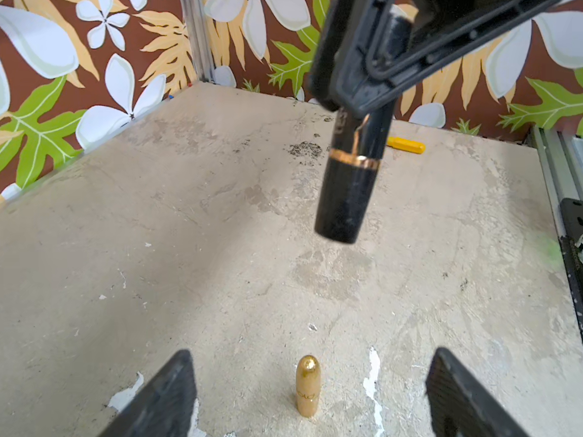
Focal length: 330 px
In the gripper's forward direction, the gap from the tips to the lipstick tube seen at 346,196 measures 4.3 cm.
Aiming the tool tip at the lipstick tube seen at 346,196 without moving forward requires 1.1 cm right and 2.9 cm up.
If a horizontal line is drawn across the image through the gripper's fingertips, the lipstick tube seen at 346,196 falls above it.
